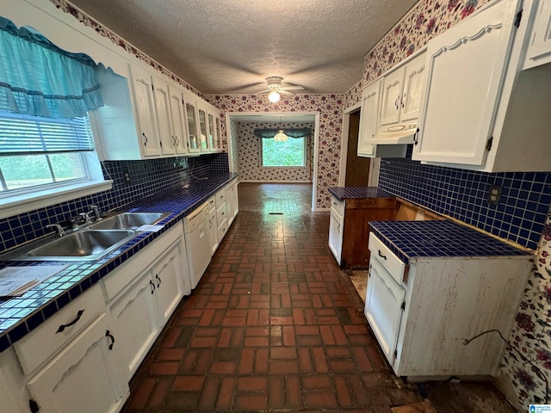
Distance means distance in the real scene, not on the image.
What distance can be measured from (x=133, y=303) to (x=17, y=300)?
0.60 m

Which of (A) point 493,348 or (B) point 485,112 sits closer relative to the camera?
(B) point 485,112

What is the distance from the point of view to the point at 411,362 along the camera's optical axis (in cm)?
134

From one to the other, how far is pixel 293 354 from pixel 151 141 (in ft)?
7.04

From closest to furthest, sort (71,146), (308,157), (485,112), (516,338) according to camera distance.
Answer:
(485,112) → (516,338) → (71,146) → (308,157)

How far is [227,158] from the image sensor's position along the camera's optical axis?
4.67 m

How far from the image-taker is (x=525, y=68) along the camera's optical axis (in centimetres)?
89

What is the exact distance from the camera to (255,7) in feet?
5.65

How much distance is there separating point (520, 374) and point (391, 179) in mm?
1867

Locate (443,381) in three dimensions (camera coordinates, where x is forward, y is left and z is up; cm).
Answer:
(139, -107, -111)

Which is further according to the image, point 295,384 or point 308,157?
point 308,157

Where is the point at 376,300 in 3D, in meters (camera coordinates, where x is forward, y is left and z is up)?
(1.64, -0.76, -0.71)

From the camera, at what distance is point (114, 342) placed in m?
1.17

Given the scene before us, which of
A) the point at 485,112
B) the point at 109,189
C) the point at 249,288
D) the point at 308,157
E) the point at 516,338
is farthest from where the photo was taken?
the point at 308,157

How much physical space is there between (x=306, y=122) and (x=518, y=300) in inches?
311

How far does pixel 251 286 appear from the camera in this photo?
234 cm

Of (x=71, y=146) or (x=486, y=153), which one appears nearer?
(x=486, y=153)

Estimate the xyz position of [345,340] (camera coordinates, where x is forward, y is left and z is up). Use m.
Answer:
(1.69, -0.54, -1.03)

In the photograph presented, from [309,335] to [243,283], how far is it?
3.01 feet

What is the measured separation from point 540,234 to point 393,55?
1.91 meters

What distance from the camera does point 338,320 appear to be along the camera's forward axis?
1.88 meters

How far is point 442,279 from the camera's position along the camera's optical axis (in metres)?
1.20

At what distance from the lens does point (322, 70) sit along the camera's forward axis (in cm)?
308
